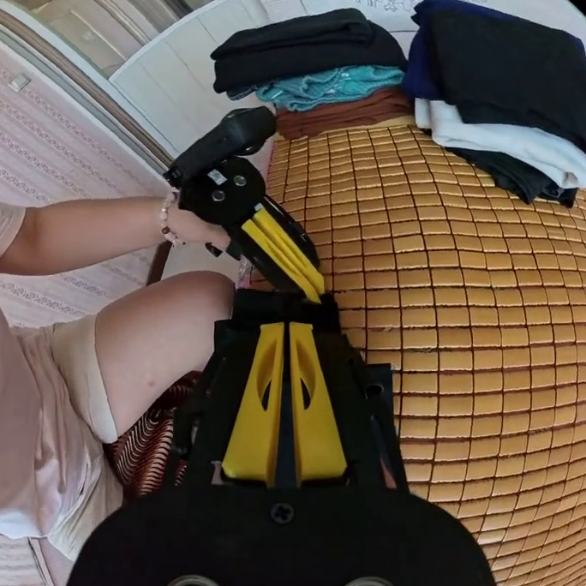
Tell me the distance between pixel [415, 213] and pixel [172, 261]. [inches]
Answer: Approx. 54.1 in
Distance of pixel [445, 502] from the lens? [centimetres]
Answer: Approx. 17.1 cm
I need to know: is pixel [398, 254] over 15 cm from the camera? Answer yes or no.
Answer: Yes
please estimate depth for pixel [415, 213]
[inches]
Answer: Approx. 12.3 in
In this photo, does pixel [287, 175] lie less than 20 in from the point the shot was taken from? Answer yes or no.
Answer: Yes
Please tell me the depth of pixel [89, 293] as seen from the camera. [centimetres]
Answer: Approx. 91.1 cm
